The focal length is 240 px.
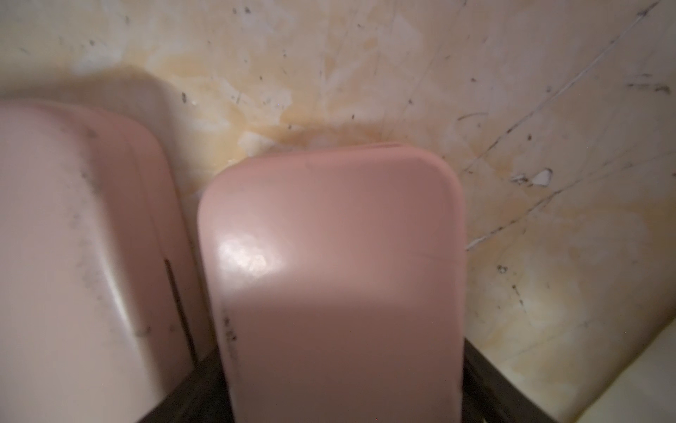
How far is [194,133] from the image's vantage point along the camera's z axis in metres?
0.08

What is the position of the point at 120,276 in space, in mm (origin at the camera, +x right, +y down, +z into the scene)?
(-57, 16, 62)

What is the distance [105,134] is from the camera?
63mm

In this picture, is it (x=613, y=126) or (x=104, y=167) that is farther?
(x=613, y=126)

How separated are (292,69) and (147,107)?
0.05 metres

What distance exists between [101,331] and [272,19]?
0.10m

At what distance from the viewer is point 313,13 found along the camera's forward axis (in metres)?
0.07

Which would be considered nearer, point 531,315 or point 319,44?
point 319,44

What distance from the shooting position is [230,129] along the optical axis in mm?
80

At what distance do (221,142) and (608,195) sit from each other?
0.14 m

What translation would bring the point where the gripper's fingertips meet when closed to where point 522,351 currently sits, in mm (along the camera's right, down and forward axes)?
(78, 6, 5)

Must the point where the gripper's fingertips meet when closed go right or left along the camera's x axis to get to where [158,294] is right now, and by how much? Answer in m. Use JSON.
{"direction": "left", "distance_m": 0.056}

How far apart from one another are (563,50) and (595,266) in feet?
0.26

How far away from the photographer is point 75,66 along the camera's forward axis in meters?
0.07

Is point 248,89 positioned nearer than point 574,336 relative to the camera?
Yes

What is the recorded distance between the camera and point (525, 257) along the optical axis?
9.3 centimetres

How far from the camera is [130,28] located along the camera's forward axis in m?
0.07

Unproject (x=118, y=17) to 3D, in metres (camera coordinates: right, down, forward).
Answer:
(-0.068, -0.055, 0.073)

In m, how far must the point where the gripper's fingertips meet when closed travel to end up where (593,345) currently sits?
0.11

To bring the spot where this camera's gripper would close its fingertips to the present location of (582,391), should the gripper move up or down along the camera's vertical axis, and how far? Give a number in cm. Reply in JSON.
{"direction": "down", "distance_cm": 2.5}

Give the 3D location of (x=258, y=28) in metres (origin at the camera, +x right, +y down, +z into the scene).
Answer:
(-0.026, -0.054, 0.075)

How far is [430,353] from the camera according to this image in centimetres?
6.2

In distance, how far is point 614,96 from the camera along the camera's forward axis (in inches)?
3.27

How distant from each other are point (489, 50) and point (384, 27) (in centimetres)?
3.6

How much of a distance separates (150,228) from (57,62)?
5.8 centimetres
